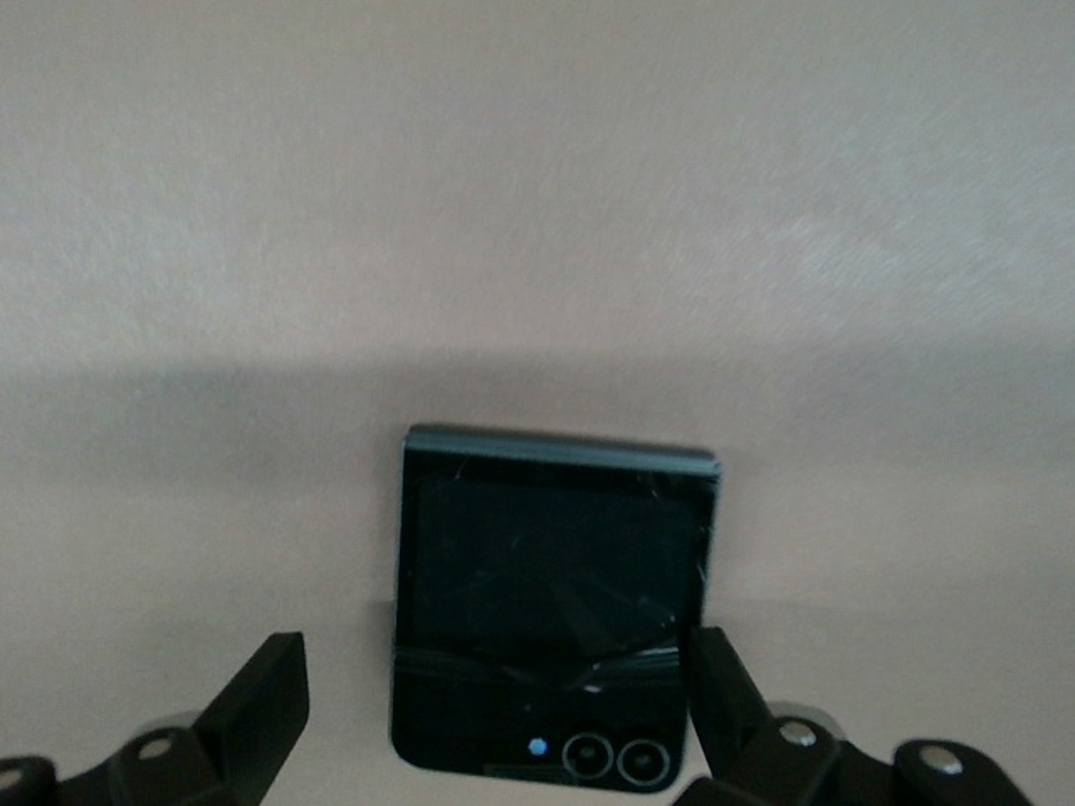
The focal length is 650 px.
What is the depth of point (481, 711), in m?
0.155
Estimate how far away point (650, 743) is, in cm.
15.3
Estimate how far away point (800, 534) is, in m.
0.157
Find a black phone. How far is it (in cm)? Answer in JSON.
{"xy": [555, 553], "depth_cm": 14.9}
